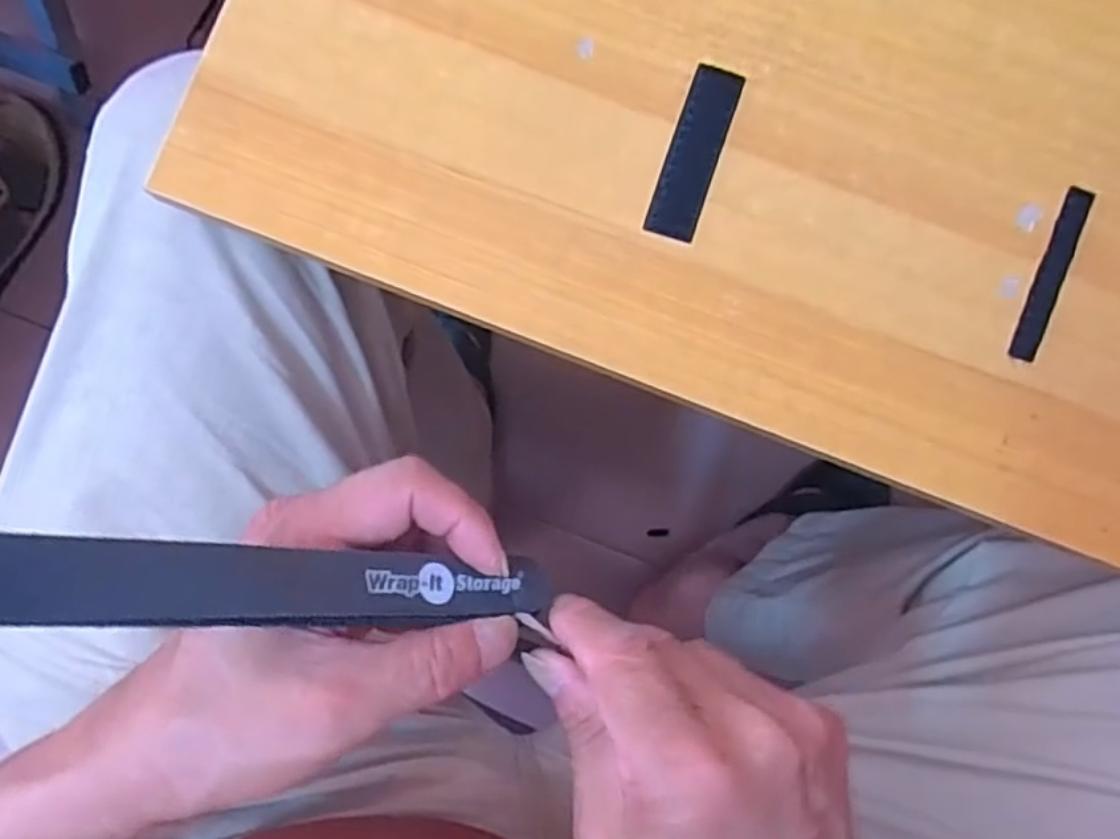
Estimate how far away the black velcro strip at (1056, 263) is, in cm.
30.3
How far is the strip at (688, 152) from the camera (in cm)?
30.4
